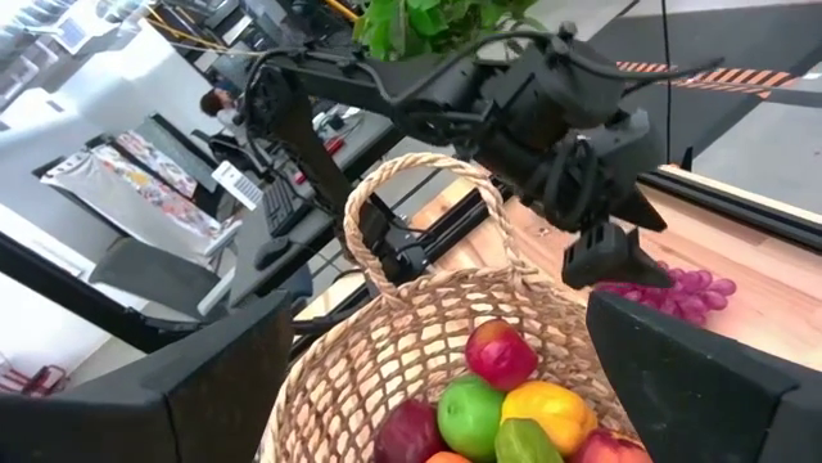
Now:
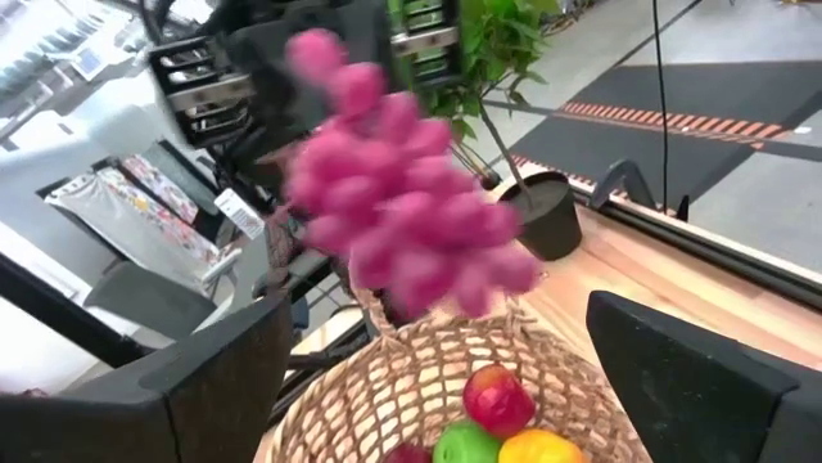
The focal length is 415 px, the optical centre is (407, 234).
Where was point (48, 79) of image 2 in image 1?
[31, 54]
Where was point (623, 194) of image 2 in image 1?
hidden
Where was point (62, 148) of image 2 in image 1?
[53, 126]
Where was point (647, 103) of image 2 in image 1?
[651, 57]
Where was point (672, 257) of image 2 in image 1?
[675, 208]
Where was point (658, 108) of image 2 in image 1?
[662, 60]
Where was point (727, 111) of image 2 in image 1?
[732, 59]
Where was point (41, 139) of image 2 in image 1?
[31, 118]
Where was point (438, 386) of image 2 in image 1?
[441, 343]
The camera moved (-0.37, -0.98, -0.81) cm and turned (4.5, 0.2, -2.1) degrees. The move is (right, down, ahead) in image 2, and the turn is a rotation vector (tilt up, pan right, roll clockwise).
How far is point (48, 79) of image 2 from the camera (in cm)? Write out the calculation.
Same point in image 1: (31, 54)
Lens distortion: small
Without the rotation = (31, 54) rotated by (-4.5, -0.2, 2.1) degrees = (46, 78)
Parallax in x = 46 - 48 = -2 px, too small to triangulate
Estimated depth ~ 419.0 cm
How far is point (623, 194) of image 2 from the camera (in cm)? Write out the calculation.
Same point in image 1: hidden, so can't triangulate
Estimated depth ~ 65.7 cm
